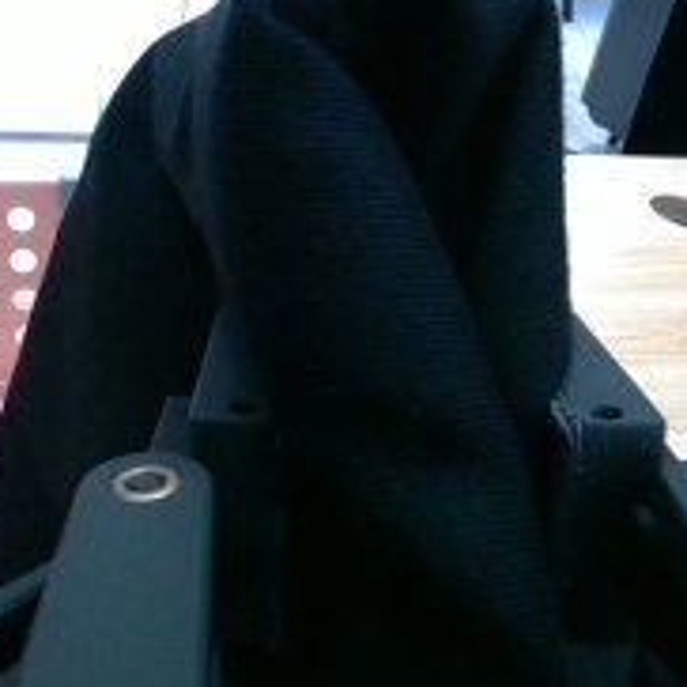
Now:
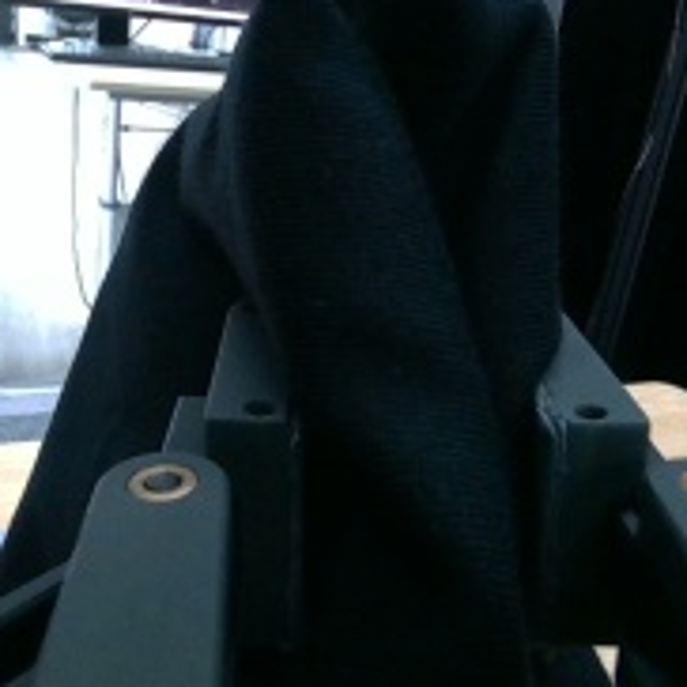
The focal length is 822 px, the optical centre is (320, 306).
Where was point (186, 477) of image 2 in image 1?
on the gripper
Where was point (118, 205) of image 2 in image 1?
out of view
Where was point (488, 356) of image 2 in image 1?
on the gripper
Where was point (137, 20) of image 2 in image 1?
out of view
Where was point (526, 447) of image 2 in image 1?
on the gripper
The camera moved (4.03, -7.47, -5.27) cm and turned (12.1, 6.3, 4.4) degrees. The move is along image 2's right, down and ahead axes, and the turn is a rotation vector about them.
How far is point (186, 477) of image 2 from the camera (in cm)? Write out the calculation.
In image 1: it moves with the camera, so can't triangulate
Depth ≈ 7.3 cm
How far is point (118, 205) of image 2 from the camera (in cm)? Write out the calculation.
In image 1: out of view, so can't triangulate
Depth ≈ 196.1 cm
